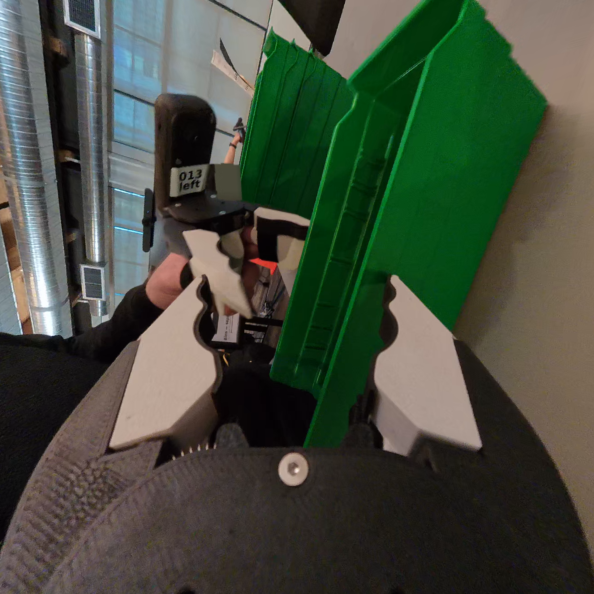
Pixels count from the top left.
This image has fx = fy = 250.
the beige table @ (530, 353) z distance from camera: 14.6 centimetres
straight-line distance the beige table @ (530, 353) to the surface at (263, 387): 29.1 centimetres
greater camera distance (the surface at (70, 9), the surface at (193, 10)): The surface at (193, 10)
